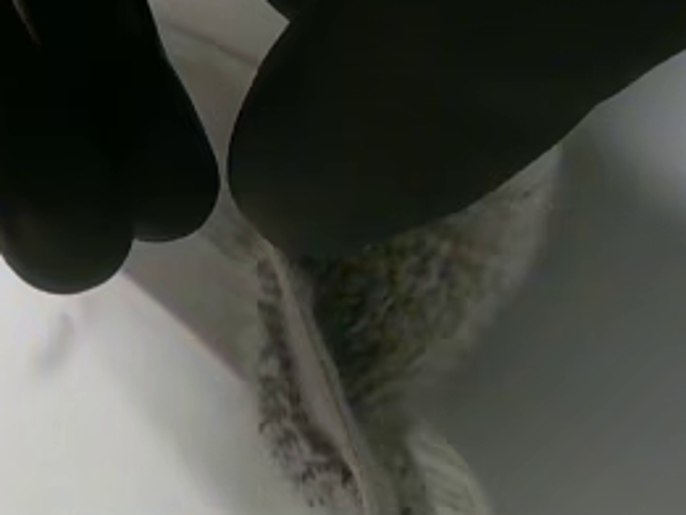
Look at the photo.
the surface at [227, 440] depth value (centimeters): 23
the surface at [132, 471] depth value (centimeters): 24
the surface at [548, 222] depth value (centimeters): 20
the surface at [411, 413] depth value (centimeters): 20
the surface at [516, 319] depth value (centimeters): 20
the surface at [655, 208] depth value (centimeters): 20
